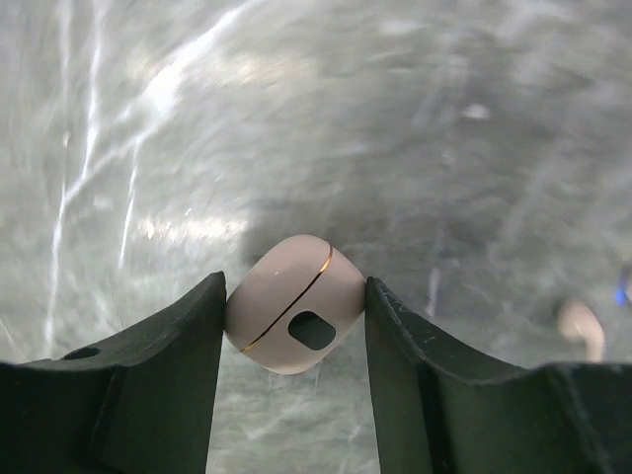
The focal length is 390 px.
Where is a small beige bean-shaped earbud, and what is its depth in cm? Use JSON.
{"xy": [578, 325], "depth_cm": 17.0}
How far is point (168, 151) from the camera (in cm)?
15.8
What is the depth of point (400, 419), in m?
0.09
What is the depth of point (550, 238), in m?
0.16
